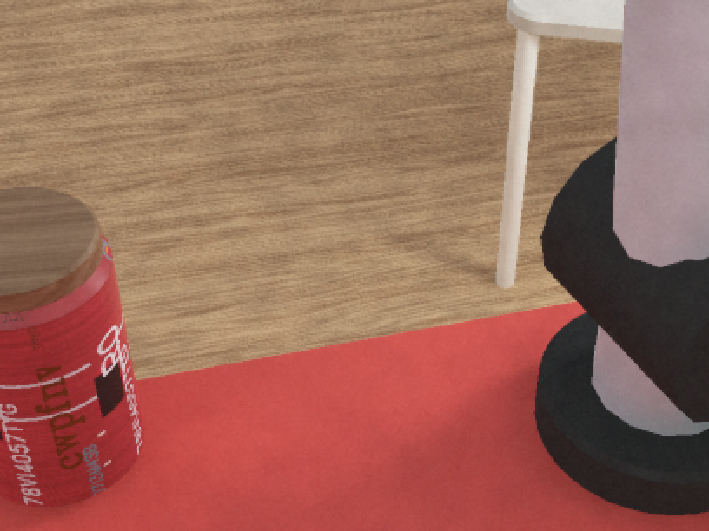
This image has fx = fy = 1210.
What's the camera depth reading for the jar at (33,344)?
Answer:
1.9ft.
how far apart point (258,51) and the jar at (33,344)
Answer:
5.8ft.
What margin of depth does point (412,13) have over point (461,269)?
Answer:
1.9ft.
